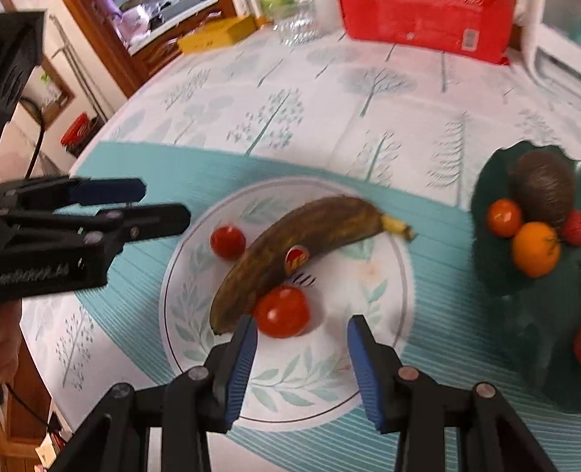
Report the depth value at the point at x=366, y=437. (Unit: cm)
12.9 centimeters

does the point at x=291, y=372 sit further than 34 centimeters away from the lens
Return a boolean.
false

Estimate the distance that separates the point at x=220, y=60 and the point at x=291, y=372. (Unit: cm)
54.3 centimeters

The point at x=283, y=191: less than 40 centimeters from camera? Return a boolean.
true

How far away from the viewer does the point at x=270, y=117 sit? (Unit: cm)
29.5 centimeters

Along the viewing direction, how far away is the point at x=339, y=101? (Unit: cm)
28.4 centimeters

